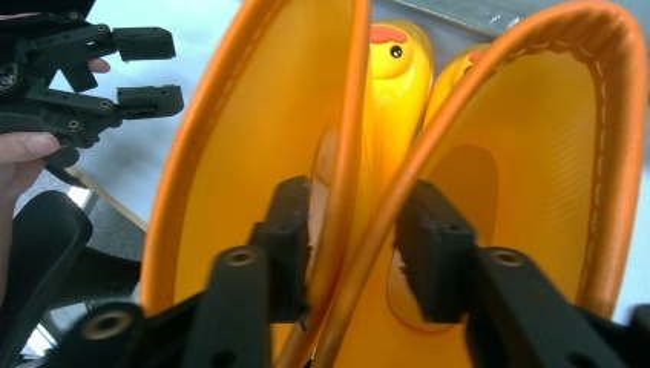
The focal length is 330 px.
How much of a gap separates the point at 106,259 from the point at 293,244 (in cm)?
50.6

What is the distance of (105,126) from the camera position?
216 millimetres

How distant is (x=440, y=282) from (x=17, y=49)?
0.924 ft

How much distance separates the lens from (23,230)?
1.242 feet

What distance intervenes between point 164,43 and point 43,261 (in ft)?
0.968

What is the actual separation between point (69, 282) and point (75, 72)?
29.8cm

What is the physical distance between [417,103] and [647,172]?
0.157 m

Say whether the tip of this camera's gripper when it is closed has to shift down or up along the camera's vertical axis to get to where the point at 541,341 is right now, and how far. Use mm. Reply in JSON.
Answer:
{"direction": "down", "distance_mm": 18}

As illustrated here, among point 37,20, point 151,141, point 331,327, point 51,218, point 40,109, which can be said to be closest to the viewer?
point 331,327

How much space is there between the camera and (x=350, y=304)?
0.085 m

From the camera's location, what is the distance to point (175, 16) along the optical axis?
1.131ft

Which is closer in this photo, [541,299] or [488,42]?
[541,299]

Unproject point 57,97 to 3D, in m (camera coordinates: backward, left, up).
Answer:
(-0.202, 0.163, 0.053)

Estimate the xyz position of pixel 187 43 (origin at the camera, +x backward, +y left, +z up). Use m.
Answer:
(-0.336, 0.138, 0.142)

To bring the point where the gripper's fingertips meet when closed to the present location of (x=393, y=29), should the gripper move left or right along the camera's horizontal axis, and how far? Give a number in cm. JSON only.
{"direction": "right", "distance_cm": 3.8}

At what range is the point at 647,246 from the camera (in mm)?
214

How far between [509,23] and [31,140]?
0.333 meters

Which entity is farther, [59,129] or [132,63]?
[132,63]

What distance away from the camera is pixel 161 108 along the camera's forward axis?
227 mm

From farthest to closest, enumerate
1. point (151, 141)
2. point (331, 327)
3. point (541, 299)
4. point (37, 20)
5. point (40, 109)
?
point (151, 141) → point (37, 20) → point (40, 109) → point (331, 327) → point (541, 299)

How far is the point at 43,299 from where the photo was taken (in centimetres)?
37.4

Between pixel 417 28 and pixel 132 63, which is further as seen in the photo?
pixel 132 63

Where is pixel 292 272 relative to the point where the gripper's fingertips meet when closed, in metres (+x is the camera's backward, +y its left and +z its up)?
(0.034, 0.016, -0.014)

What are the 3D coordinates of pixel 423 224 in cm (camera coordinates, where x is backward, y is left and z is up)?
(-8.3, -2.5, -1.0)

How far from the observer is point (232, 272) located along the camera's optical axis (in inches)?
2.61

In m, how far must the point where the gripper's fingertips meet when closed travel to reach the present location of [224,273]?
0.056

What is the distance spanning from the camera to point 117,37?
0.772 feet
